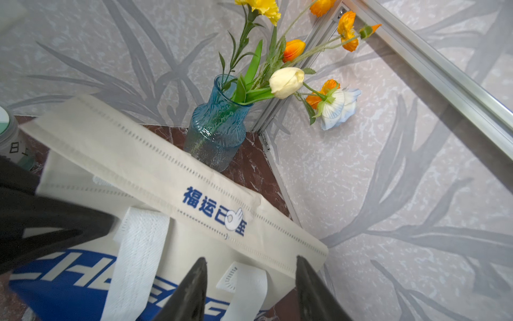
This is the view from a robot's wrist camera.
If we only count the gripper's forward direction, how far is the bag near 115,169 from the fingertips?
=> Along the tool axis, the bag near 115,169 sits beyond the tool tip by 1.8 cm.
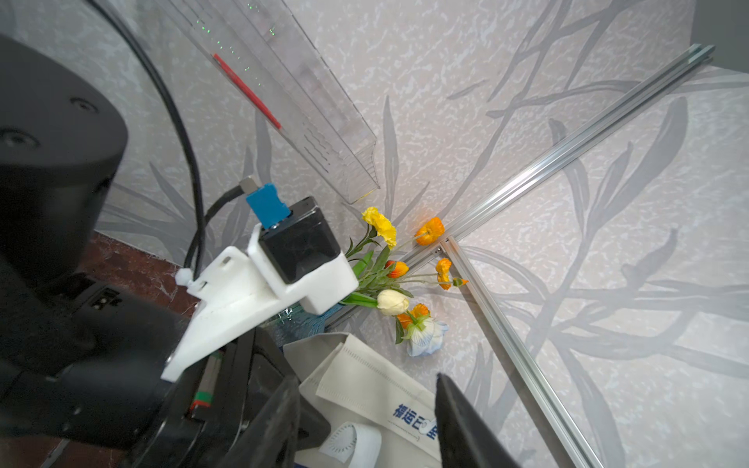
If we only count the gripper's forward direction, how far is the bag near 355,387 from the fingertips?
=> Along the tool axis, the bag near 355,387 sits beyond the tool tip by 5.0 cm.
